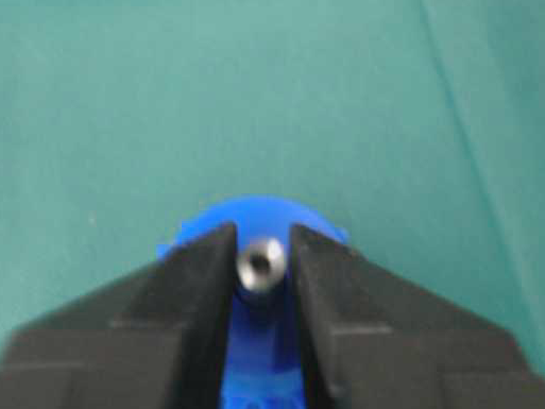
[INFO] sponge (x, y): not in this picture
